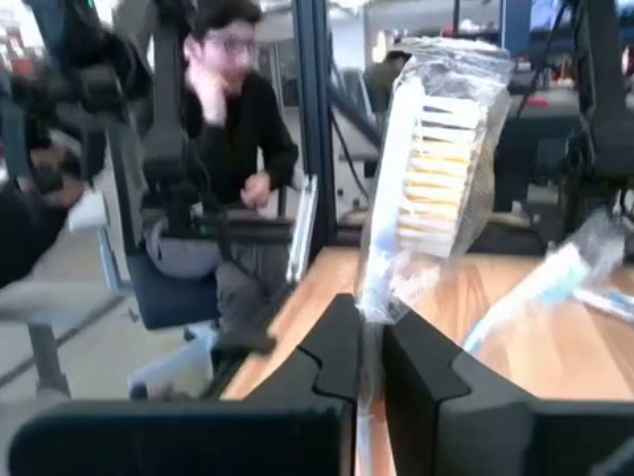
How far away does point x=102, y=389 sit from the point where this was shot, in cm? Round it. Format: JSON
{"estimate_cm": 160}
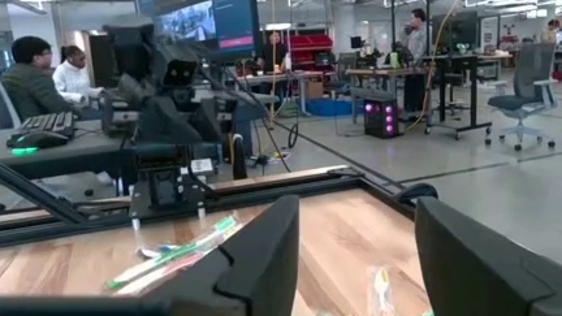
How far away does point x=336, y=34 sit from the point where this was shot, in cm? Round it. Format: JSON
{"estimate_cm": 620}
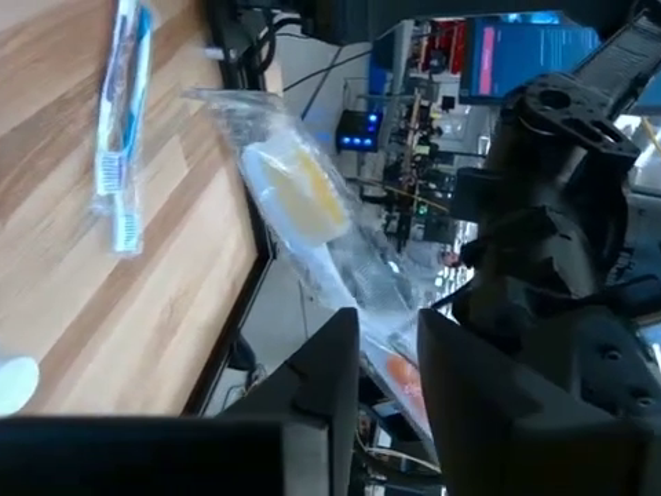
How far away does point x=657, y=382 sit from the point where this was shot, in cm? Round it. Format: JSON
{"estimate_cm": 15}
